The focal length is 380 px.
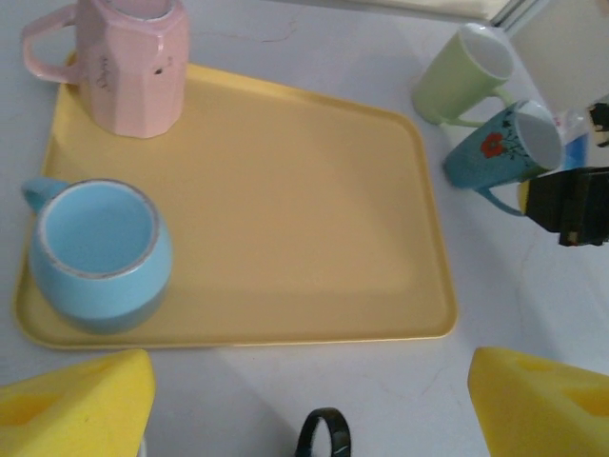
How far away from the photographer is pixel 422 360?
36.0cm

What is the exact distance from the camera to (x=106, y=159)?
31.1 centimetres

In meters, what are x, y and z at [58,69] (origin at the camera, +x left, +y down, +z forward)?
(0.198, -0.127, 0.298)

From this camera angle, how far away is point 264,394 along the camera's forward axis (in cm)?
29.3

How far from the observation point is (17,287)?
247 millimetres

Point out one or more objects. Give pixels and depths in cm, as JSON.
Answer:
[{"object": "teal floral mug", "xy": [500, 143], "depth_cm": 39.0}, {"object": "pale green mug", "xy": [461, 81], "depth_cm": 43.3}, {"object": "yellow tray", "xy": [285, 209], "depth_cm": 36.2}]

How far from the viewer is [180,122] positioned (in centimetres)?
35.2

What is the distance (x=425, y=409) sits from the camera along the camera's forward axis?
1.122 ft

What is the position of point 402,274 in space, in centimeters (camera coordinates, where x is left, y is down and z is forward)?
(-10.1, 4.8, 38.6)

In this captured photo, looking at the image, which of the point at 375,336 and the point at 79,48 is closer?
the point at 79,48

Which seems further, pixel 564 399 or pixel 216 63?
pixel 216 63

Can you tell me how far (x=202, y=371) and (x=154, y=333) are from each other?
0.046 m

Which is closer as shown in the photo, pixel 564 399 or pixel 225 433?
pixel 564 399

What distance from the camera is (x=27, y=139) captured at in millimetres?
295

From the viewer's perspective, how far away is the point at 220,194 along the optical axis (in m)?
0.341

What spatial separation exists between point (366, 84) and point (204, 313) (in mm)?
351

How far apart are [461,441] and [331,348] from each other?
0.154 meters

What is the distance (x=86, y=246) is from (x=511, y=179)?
1.371 ft
